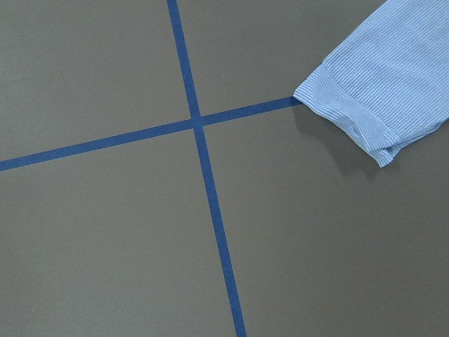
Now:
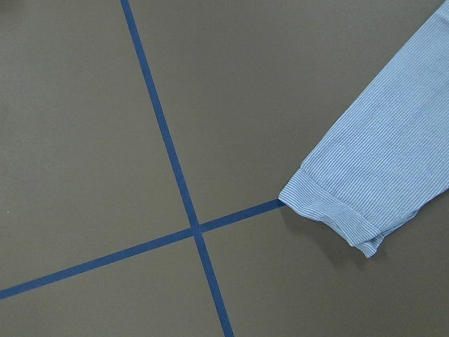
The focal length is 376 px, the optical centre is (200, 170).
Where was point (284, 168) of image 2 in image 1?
[303, 63]
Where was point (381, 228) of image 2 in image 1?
[401, 136]
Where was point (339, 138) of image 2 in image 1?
[369, 35]
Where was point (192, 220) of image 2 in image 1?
[194, 112]
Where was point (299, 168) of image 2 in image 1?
[321, 63]
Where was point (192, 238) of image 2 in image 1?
[191, 130]
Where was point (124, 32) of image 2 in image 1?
out of view
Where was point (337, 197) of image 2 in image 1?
[358, 100]
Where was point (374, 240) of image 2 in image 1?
[391, 149]
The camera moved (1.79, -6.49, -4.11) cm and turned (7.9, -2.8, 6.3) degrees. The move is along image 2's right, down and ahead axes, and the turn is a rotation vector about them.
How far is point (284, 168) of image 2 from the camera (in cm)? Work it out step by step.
Match in image 1: (303, 63)
Lens distortion: small
Without the rotation = (303, 63) rotated by (-7.9, 2.8, -6.3) degrees = (310, 105)
Shift in y = 105 - 168 = -63 px
Pixels from centre = 105 - 170 = -65 px
Depth = (focal length * move down - pixels from centre * move ahead) / shift = (376 * (-6.49) - (-65) * (-4.11)) / (-63) = (-2440.24 - 267.15) / (-63) = -2707.39 / (-63) = 43.0 cm
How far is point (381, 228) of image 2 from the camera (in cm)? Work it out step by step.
Match in image 1: (401, 136)
Lens distortion: small
Without the rotation = (401, 136) rotated by (-7.9, 2.8, -6.3) degrees = (421, 164)
Shift in y = 164 - 228 = -64 px
Pixels from centre = 164 - 170 = -6 px
Depth = (focal length * move down - pixels from centre * move ahead) / shift = (376 * (-6.49) - (-6) * (-4.11)) / (-64) = (-2440.24 - 24.66) / (-64) = -2464.9 / (-64) = 38.5 cm
